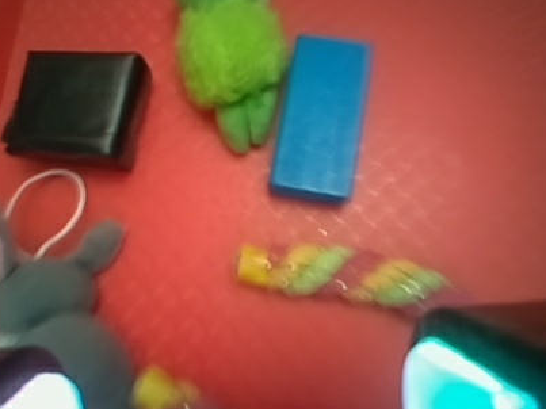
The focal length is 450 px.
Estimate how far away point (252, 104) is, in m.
0.163
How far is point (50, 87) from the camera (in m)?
0.164
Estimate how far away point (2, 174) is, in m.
0.181
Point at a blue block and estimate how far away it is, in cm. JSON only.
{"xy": [328, 83], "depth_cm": 16.1}
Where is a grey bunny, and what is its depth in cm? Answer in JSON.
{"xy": [42, 299], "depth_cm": 14.5}
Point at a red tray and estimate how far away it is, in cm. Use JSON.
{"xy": [511, 8], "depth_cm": 17.9}
